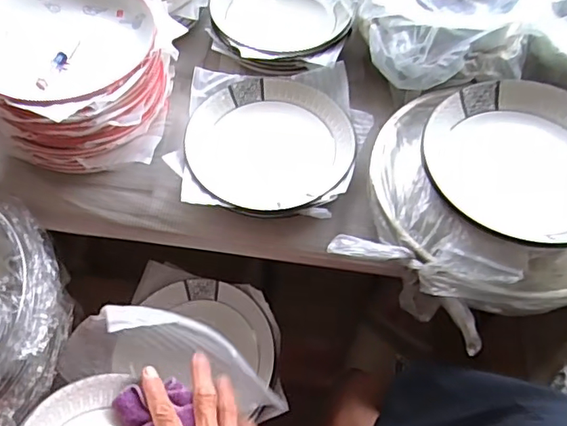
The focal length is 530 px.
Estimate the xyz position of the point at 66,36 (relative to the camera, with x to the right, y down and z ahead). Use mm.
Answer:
(-254, -207, 600)

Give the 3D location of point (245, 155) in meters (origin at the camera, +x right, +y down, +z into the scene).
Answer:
(-0.047, -0.070, 0.644)

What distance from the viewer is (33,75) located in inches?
21.82

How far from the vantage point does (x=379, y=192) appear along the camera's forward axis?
0.570 m

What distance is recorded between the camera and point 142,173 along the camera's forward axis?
65.3 centimetres

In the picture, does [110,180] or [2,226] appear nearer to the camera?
[2,226]

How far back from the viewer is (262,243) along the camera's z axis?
0.628 m

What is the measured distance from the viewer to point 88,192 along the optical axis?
62.5 centimetres

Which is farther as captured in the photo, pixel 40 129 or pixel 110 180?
pixel 110 180

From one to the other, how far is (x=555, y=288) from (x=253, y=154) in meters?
0.351

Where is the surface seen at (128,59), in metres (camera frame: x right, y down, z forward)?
(-0.171, -0.170, 0.569)

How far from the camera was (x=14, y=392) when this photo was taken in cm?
54.0

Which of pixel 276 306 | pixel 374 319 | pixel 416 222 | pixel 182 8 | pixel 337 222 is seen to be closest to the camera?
pixel 416 222

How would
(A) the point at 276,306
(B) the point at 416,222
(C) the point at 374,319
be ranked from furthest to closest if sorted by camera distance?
(A) the point at 276,306
(C) the point at 374,319
(B) the point at 416,222

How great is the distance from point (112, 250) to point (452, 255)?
58.4 cm

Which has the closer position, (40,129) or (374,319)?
(40,129)

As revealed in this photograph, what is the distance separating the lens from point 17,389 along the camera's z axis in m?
0.543

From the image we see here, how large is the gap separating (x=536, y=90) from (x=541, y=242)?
18.5cm

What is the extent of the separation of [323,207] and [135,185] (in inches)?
9.25

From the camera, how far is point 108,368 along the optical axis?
0.641 metres

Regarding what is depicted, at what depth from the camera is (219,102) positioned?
0.673 metres

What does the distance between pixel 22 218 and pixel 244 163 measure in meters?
0.259

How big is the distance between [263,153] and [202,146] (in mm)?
77
